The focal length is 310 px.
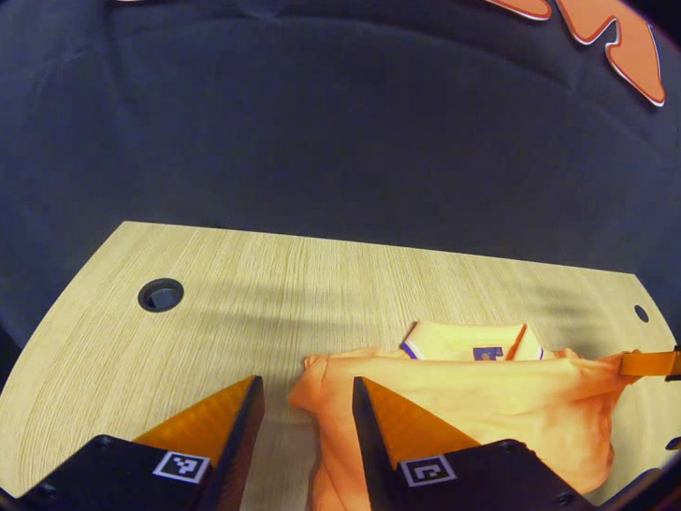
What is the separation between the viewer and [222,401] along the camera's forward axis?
0.358 feet

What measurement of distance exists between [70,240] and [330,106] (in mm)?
452

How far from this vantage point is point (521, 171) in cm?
31.8

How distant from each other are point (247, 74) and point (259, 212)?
201 millimetres

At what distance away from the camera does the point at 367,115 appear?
11.21 inches

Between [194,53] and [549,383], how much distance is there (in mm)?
555

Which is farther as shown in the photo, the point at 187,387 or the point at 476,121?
the point at 476,121

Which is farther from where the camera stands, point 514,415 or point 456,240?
point 456,240

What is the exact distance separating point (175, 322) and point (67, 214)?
0.983ft

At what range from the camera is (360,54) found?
234mm

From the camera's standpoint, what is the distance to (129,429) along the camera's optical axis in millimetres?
162

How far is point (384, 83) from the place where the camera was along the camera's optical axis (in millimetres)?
257

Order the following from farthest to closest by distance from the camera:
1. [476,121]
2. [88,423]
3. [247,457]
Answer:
[476,121]
[88,423]
[247,457]

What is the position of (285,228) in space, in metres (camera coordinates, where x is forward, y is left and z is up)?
(0.397, 0.073, 0.041)

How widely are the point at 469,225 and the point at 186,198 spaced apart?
0.387 m

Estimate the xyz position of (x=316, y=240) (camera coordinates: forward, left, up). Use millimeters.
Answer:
(403, 32, 22)

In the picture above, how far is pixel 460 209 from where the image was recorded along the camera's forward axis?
367mm

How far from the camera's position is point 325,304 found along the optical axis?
0.316m

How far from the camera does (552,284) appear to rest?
394 millimetres

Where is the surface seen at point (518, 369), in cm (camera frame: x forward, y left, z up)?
(25.4, -19.1, -13.3)

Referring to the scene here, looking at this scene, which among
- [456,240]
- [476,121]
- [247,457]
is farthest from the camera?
[456,240]

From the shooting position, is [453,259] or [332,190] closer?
[332,190]

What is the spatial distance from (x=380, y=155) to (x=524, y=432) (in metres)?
0.367
